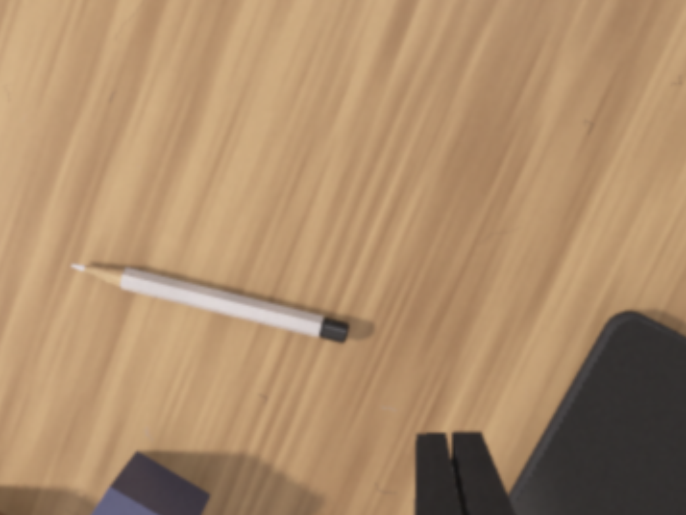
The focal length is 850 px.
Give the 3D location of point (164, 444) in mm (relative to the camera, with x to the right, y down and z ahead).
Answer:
(-68, 71, 325)

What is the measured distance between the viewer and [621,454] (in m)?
0.309

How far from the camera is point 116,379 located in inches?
12.69

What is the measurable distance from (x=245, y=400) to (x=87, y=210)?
9.0cm

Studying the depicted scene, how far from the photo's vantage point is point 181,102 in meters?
0.305

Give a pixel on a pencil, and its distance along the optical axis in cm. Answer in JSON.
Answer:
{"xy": [221, 302], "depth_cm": 30.8}

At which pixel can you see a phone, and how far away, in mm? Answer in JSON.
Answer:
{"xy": [637, 452], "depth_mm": 309}

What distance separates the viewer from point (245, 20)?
0.300 m

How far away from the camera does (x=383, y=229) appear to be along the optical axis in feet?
1.013

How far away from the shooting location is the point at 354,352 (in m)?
0.316

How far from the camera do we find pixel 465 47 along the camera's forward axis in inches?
11.71

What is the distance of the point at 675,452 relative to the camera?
308 millimetres

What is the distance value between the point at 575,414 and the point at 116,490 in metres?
0.166

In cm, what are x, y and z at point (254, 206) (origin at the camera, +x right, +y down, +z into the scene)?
(-3.2, -1.8, 31.0)
